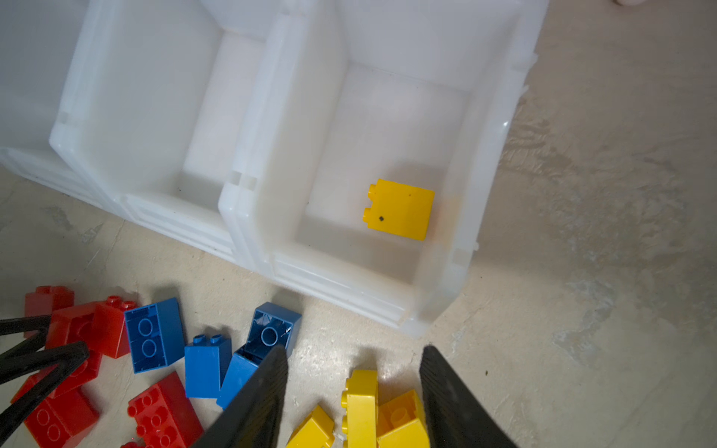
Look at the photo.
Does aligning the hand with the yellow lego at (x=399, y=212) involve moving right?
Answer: yes
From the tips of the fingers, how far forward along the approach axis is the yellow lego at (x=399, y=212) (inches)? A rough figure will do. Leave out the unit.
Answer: 4
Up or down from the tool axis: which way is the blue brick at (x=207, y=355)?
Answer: down
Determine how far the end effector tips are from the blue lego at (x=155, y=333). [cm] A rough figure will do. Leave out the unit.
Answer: 21
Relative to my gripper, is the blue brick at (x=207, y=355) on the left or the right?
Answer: left
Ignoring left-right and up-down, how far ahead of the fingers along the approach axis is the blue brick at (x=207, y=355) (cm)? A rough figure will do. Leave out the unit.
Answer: 8
